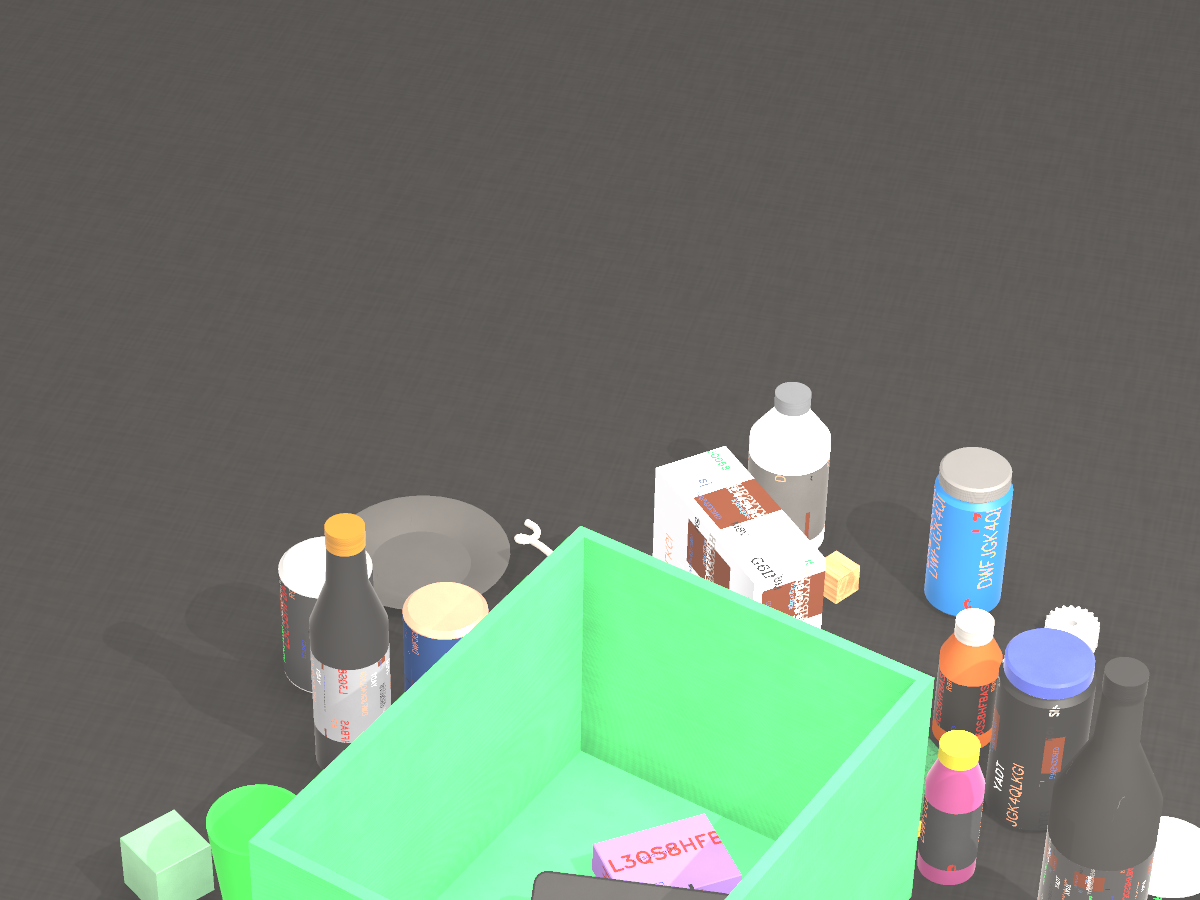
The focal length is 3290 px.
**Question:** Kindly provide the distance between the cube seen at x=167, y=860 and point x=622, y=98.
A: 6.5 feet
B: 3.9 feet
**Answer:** B

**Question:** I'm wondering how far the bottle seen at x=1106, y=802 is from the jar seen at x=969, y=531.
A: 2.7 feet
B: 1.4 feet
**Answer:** B

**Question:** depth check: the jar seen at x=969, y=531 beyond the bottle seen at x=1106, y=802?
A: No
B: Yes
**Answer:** B

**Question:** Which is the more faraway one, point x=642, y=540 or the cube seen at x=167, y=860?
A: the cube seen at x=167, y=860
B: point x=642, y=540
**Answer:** B

